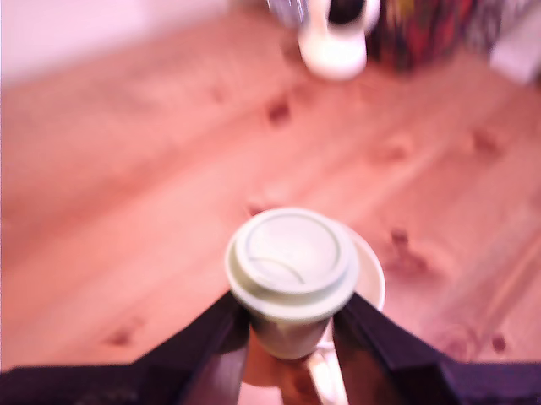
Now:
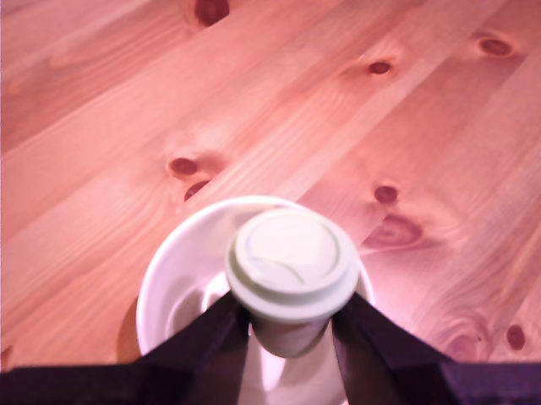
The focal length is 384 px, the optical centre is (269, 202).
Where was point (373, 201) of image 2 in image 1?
[390, 241]
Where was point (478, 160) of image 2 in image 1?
[470, 219]
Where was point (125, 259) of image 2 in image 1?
[220, 267]
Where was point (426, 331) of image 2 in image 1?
[427, 334]
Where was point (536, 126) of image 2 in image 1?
[518, 197]
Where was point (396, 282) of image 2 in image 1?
[407, 297]
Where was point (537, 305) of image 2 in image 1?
[517, 323]
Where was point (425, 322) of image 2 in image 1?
[427, 328]
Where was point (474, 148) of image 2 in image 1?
[467, 210]
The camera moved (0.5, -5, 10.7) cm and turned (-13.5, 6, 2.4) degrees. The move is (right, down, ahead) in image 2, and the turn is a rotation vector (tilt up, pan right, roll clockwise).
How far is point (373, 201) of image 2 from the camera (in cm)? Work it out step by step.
In image 1: (390, 241)
Lens distortion: small
Corrected for the turn = (390, 241) rotated by (13.5, -6, -2.4) degrees = (347, 146)
Parallax in y = 146 - 201 = -55 px
Pixels from centre = 146 - 202 = -56 px
Depth = (focal length * move down - pixels from centre * move ahead) / parallax = (384 * (-5) - (-56) * 10.7) / (-55) = (-1920 - (-599.2)) / (-55) = -1320.8 / (-55) = 24.0 cm
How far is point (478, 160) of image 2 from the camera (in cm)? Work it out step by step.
In image 1: (470, 219)
Lens distortion: small
Corrected for the turn = (470, 219) rotated by (13.5, -6, -2.4) degrees = (423, 121)
Parallax in x = 423 - 478 = -55 px
Pixels from centre = 423 - 269 = 154 px
Depth = (focal length * move right - pixels from centre * move ahead) / parallax = (384 * 0.5 - 154 * 10.7) / (-55) = (192 - 1647.8) / (-55) = -1455.8 / (-55) = 26.5 cm
